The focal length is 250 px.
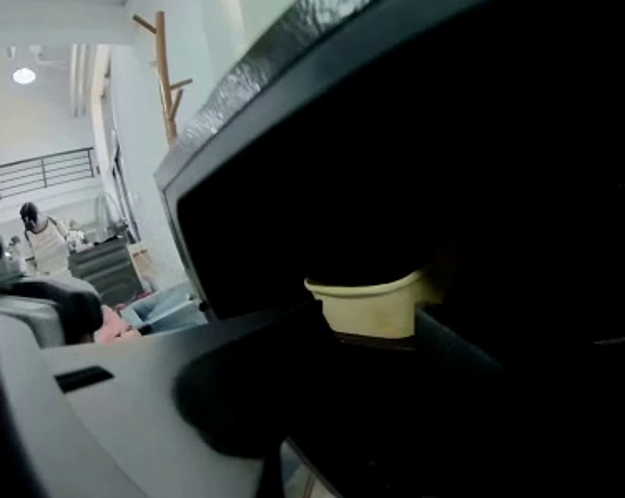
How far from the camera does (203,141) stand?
0.11 meters

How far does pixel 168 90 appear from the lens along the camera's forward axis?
1.959 feet

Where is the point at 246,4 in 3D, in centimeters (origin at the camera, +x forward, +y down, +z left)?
(81.5, -107.3, 37.5)

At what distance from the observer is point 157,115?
1428mm

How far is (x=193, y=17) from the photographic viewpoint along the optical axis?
0.82m

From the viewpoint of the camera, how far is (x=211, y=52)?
0.82 meters

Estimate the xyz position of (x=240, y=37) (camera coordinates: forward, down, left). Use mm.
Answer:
(876, -907, 379)

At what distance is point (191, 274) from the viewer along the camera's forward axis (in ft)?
0.65

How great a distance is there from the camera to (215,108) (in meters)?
0.09

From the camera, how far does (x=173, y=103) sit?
60.3 centimetres

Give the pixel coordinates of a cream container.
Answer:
(366, 306)
